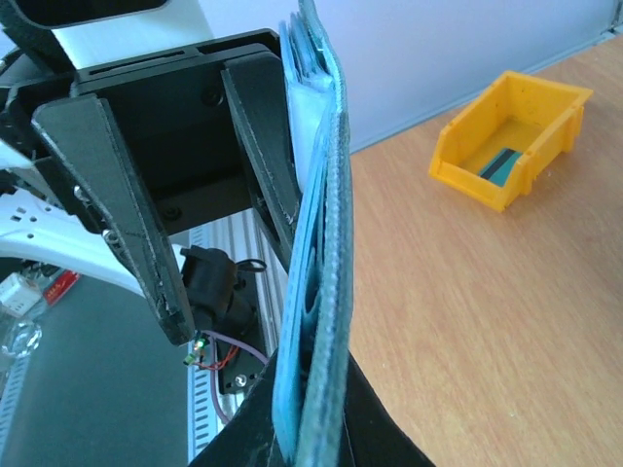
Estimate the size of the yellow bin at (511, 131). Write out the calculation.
Actual size: about 18.5 cm
Edge pixels: (459, 189), (560, 83)
Apparent size = sqrt((560 - 459)^2 + (189 - 83)^2) = 146 px
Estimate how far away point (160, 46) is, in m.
0.143
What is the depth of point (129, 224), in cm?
9.8
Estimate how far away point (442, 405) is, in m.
0.403
